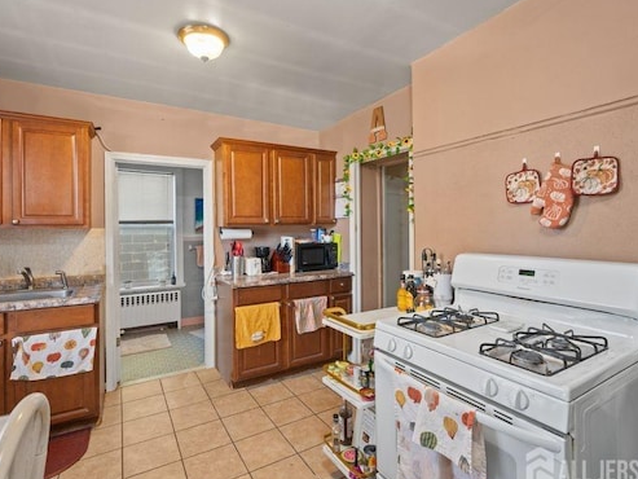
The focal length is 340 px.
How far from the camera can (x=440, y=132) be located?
219 cm

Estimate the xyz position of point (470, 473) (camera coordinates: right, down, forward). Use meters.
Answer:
(0.48, 0.74, 1.11)

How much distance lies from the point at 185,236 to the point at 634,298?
4.61 m

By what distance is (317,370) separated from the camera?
131 inches

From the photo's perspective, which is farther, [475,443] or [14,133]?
[14,133]

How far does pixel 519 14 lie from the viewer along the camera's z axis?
1.77m

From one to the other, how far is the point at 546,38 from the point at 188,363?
12.7 feet

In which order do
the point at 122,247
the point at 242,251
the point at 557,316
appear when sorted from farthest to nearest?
the point at 122,247 > the point at 242,251 > the point at 557,316

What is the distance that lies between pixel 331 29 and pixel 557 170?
1.44 meters

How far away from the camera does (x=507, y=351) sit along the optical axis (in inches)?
49.4

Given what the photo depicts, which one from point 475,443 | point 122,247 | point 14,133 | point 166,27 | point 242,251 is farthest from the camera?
point 122,247

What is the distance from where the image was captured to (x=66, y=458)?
2.07 meters

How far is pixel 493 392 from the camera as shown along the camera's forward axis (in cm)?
112

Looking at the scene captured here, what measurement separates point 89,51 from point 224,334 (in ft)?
7.85

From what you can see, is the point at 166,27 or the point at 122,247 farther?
the point at 122,247

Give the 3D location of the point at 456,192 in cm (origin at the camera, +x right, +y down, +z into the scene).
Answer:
(85, -30, 211)

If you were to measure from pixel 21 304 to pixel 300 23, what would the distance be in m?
2.44

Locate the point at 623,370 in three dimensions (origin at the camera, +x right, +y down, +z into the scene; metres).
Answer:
(1.04, 0.45, 1.20)

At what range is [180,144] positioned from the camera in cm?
322

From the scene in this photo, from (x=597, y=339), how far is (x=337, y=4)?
1936mm

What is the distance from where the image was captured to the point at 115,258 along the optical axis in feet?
9.71

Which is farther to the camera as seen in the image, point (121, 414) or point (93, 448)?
point (121, 414)

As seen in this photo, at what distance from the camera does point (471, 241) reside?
2.02 meters
